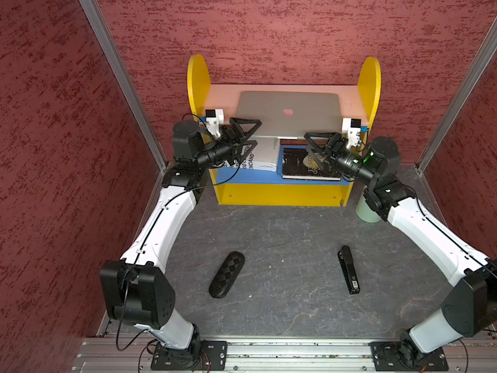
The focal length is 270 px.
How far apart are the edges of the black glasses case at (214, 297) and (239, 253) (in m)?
0.156
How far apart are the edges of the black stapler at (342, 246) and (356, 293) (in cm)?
14.9
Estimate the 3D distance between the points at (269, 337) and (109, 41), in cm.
102.3
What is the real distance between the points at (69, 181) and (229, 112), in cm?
46.6
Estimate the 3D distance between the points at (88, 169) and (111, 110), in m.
0.227
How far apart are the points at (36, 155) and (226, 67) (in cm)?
58.7
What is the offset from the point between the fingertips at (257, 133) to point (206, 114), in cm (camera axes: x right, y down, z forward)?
-12.9, -4.1, -2.9
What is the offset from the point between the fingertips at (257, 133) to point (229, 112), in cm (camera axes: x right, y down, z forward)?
-8.9, -7.7, 8.1
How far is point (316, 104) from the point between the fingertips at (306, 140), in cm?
17.5
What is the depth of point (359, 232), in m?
1.017
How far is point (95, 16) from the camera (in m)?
0.782
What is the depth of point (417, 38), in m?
0.852
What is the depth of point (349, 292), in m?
0.868
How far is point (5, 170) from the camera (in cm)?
55.4
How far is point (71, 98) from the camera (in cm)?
72.7
